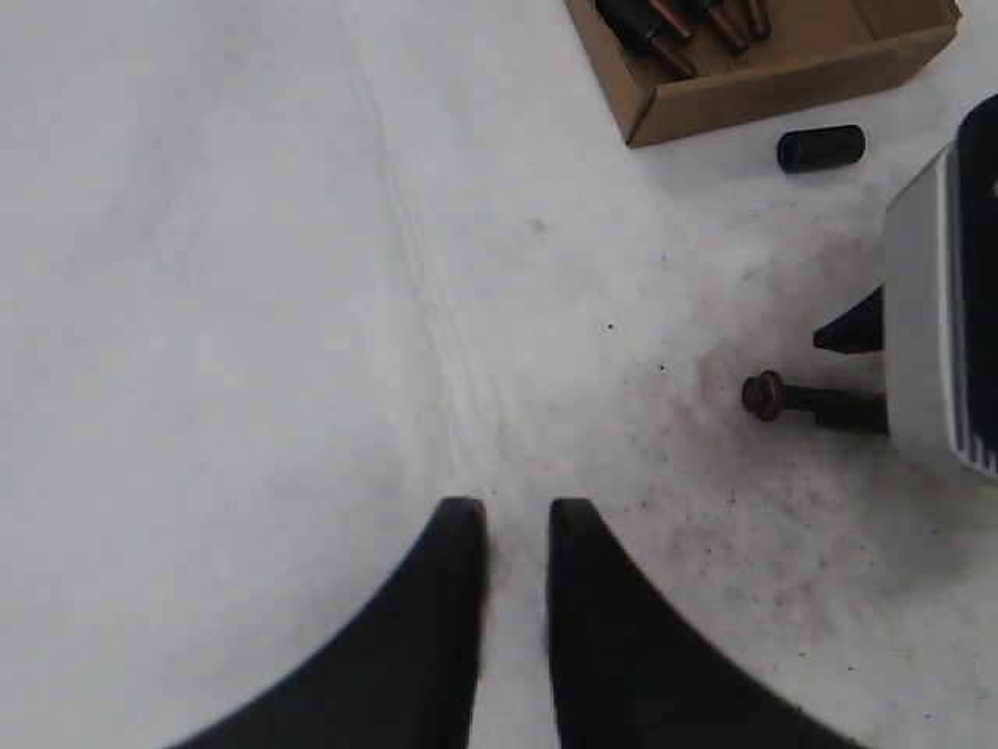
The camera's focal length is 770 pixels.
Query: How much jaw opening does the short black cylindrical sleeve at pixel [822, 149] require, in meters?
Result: Approximately 0.020 m.
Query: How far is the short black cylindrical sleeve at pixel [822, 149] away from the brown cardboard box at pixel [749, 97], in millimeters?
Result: I'd say 40 mm.
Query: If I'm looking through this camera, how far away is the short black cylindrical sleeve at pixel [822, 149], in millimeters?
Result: Around 347 mm.
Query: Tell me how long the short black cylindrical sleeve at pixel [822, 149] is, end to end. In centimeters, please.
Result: 3.8 cm or so.
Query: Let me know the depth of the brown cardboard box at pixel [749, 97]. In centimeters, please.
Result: It's about 34.5 cm away.
